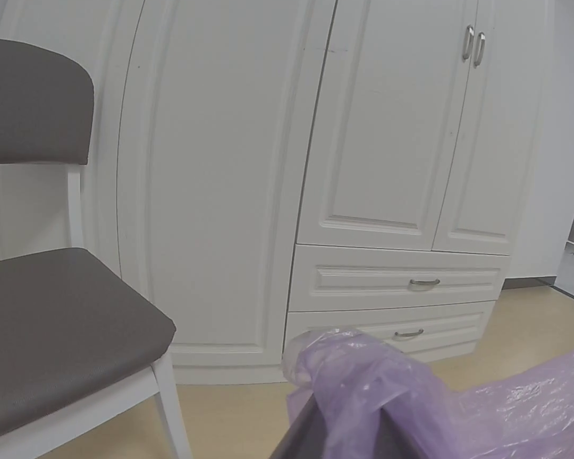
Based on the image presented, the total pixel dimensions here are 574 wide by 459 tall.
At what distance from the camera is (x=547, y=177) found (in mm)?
1388

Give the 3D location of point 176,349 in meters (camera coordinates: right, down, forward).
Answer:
(-0.300, 0.307, 0.681)

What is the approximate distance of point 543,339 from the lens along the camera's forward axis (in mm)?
952

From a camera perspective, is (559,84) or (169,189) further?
(559,84)

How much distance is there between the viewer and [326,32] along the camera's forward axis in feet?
1.718

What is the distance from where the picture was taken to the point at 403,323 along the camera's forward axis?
0.771m

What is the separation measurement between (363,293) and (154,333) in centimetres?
55.4

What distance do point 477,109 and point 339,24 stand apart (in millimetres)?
444

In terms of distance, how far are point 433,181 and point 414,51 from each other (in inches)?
13.40

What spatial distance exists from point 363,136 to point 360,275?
1.160 ft

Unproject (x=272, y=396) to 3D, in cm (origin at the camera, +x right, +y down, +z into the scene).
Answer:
(-5.8, 47.1, 71.9)

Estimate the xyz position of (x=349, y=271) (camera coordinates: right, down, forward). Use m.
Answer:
(0.157, 0.108, 0.689)

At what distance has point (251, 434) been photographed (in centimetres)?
58.6

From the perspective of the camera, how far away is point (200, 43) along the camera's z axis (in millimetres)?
501

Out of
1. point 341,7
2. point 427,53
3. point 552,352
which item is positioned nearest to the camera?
point 341,7

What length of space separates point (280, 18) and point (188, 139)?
317 millimetres

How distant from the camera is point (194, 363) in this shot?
698 millimetres

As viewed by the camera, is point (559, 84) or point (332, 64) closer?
point (332, 64)

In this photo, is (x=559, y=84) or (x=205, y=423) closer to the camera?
(x=205, y=423)

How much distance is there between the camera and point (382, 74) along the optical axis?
0.564 meters

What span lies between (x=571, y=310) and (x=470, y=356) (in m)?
1.319

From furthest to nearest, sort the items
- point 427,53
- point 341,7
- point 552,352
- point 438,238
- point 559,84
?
1. point 559,84
2. point 552,352
3. point 438,238
4. point 427,53
5. point 341,7

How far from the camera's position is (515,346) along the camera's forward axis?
3.029 ft
